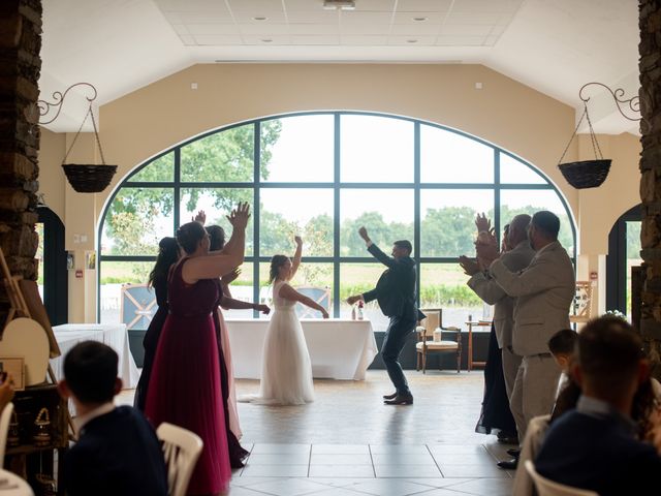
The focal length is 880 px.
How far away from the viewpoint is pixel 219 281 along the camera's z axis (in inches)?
231

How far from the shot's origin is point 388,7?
372 inches

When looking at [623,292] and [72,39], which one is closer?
[72,39]

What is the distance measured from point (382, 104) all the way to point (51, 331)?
26.1 ft

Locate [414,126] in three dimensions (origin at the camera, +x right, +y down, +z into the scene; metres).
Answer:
(1.18, -1.70, 12.42)

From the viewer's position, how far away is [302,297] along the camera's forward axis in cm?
930

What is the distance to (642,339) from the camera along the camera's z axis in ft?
16.6

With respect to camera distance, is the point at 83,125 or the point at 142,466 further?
the point at 83,125

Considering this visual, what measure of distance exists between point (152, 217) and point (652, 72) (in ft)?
28.1

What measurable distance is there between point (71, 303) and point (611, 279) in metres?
7.42

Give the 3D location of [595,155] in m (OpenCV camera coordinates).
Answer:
(3.38, -1.18, 11.28)

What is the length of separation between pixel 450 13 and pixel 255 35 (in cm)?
241

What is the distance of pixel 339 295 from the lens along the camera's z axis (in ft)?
40.6

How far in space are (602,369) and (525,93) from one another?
10329 millimetres

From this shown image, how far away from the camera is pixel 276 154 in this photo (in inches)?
491

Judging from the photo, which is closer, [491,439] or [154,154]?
[491,439]

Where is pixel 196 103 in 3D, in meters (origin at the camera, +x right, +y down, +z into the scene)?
(-1.83, -1.98, 12.13)

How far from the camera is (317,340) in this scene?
1109 centimetres

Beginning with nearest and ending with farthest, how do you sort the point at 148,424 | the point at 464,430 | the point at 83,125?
1. the point at 148,424
2. the point at 464,430
3. the point at 83,125

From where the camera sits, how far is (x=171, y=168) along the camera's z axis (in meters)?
12.4

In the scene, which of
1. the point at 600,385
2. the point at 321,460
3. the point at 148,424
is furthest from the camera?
the point at 321,460

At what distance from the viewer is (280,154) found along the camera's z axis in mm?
12461

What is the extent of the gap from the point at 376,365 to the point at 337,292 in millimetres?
1143
